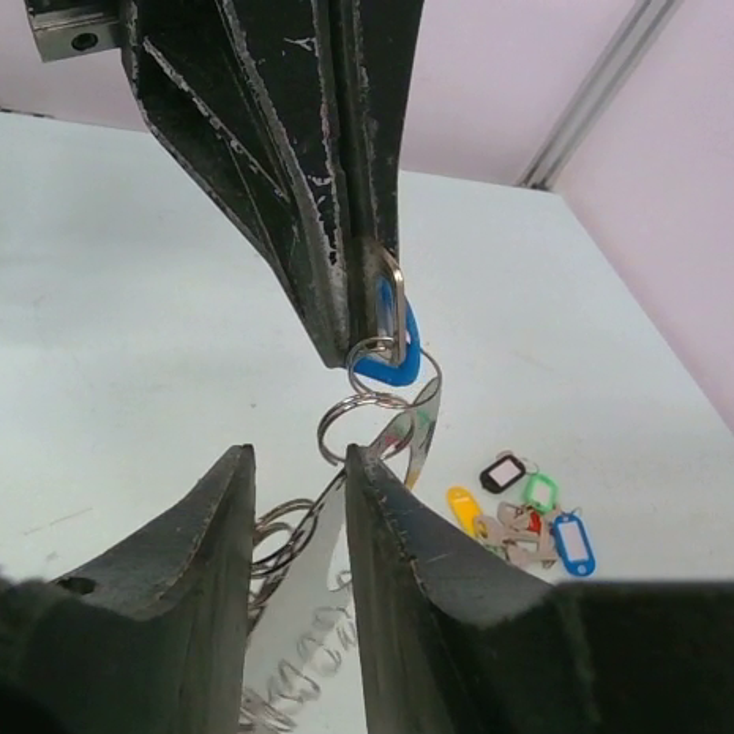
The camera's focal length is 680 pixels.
(1) Is the blue key tag @ 569,528 within a radius of 61 centimeters around the gripper fingertips?
Solution: Yes.
